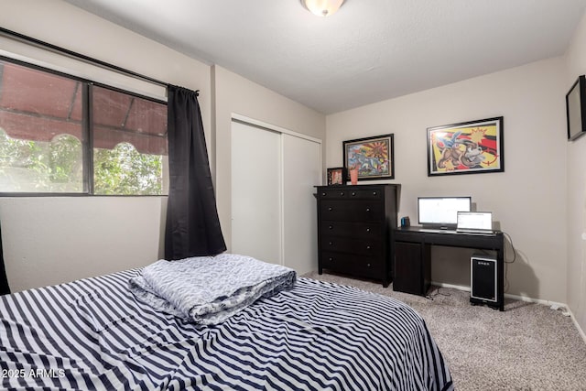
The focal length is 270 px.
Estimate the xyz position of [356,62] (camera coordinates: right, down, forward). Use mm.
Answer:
(639, -1334, 2697)

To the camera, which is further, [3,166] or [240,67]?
[240,67]

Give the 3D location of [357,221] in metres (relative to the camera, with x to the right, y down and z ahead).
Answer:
(0.84, 0.33, 3.48)

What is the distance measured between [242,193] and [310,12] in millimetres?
1883

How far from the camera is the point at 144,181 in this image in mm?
2301

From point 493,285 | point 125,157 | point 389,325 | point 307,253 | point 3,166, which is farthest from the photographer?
point 307,253

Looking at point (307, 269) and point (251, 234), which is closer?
point (251, 234)

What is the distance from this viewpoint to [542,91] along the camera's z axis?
2705mm

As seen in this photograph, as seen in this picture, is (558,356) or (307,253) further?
(307,253)

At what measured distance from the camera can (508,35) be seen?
2.24 metres

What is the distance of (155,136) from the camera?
7.80 ft

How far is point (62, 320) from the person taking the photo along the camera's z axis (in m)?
1.01

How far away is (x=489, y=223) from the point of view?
2785mm

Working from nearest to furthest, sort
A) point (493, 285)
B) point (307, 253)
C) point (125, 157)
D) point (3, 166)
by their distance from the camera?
1. point (3, 166)
2. point (125, 157)
3. point (493, 285)
4. point (307, 253)

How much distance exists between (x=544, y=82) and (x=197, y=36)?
3.36 m

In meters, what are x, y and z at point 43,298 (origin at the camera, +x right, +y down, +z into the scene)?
(-1.09, 0.45, 1.17)

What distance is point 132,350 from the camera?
830 millimetres

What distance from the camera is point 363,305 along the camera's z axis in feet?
3.75

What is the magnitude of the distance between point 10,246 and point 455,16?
338 cm

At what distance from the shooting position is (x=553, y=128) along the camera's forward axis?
266cm

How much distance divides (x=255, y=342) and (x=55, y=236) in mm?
1738

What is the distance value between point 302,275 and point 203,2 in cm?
325

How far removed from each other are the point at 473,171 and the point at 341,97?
1.84 m
